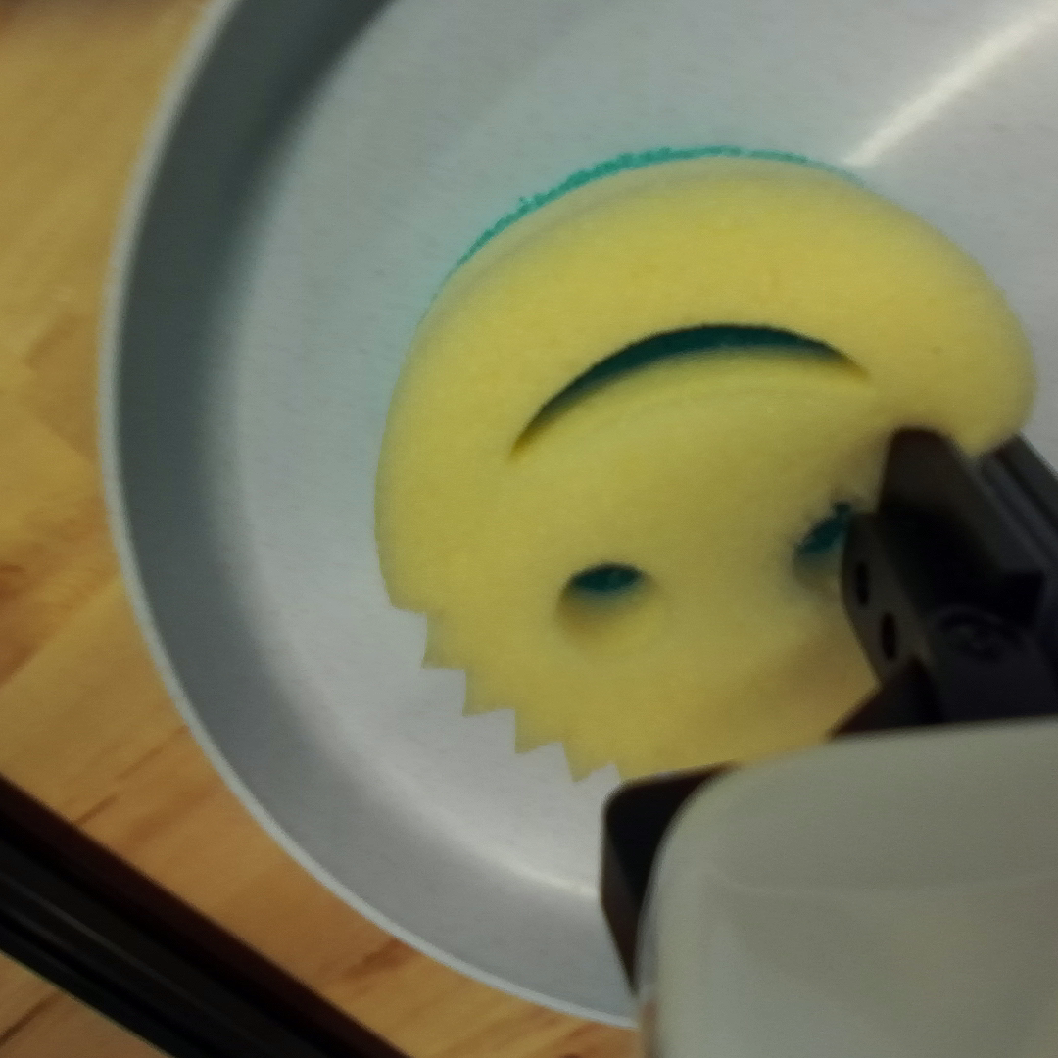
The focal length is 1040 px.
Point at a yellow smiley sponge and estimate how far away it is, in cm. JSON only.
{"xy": [694, 332], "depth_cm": 14.7}
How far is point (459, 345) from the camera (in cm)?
13.9
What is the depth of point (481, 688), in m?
0.171
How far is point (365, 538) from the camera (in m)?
0.194
